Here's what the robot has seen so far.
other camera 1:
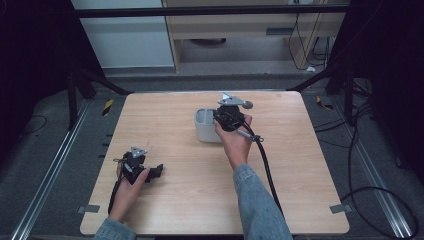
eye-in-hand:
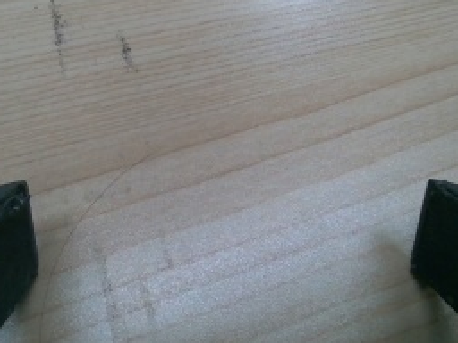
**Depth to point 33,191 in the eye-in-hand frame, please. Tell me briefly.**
0.107 metres from the camera.

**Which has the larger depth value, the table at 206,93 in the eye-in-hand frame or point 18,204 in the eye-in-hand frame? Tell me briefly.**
I'd go with the table at 206,93 in the eye-in-hand frame.

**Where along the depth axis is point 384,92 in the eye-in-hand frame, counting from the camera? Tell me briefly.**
0.138 metres from the camera.

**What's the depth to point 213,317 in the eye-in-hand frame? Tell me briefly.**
Roughly 0.100 metres from the viewpoint.

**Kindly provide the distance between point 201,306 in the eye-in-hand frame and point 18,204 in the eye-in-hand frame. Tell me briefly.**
That's roughly 0.053 metres.

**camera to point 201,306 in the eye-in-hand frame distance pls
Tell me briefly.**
Looks like 0.101 metres.

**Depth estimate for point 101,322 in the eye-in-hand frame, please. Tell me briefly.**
0.096 metres from the camera.

